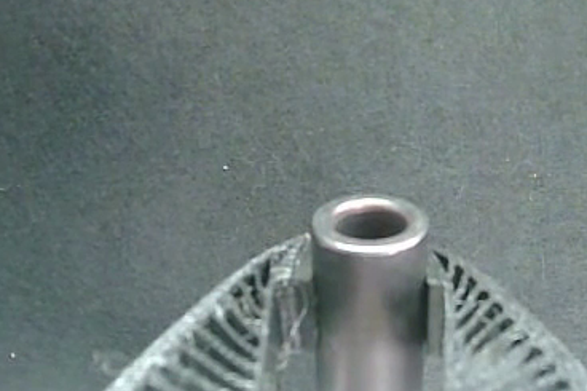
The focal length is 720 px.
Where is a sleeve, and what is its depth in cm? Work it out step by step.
Position in the image: (369, 337)
Endpoints: (314, 316), (427, 312)
Size in the image = √((427 - 314)² + (316 - 312)²) = 113 px
True size ≈ 1.9 cm
Distance = focal length × true size / size in the image = 720 × 1.9 / 113 = 12.1 cm
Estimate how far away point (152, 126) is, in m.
0.240
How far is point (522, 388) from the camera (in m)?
0.094
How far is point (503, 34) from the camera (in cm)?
26.1
